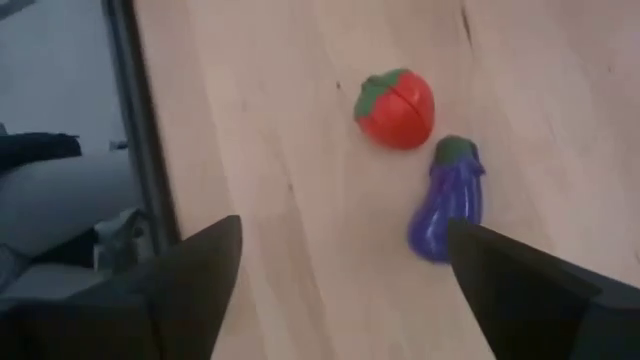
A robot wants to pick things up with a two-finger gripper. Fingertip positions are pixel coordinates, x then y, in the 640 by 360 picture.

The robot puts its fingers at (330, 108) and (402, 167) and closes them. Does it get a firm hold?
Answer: No

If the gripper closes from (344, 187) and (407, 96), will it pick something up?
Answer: No

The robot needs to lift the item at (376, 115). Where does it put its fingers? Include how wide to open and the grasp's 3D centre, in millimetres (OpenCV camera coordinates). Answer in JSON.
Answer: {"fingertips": [[339, 124], [453, 110]], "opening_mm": 67, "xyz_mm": [45, -37, 196]}

